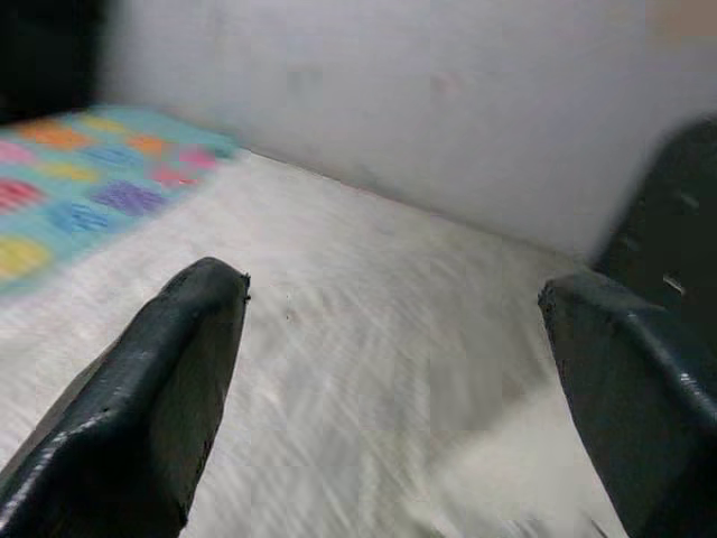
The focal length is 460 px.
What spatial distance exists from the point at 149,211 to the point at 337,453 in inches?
26.97

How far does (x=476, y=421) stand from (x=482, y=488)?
0.21 m

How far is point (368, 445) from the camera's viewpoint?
2.033 ft

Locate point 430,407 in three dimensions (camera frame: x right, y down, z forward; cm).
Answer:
(11.6, 22.4, 71.8)

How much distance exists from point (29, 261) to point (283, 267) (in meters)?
0.43

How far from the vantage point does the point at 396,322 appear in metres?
0.89

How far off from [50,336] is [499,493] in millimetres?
614

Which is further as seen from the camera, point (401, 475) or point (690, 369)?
point (401, 475)

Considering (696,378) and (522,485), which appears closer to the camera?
(696,378)

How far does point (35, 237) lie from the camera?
0.80m

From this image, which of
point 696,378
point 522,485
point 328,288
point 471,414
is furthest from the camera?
point 328,288

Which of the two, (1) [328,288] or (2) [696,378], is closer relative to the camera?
(2) [696,378]

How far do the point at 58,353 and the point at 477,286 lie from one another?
87.0 cm

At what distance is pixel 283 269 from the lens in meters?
0.94

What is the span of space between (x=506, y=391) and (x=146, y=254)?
2.321 ft

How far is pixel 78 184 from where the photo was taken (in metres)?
1.00

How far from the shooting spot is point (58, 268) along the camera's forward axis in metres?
0.75

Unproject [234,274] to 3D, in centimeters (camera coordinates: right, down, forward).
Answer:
(-2.5, 0.2, 9.3)

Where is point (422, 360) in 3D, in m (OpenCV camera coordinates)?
(0.117, 0.169, 0.814)

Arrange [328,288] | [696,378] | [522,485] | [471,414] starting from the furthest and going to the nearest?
[328,288], [471,414], [522,485], [696,378]

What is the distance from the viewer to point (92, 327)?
66.2 centimetres

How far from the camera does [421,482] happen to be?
0.59 meters

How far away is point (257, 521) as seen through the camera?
490 mm
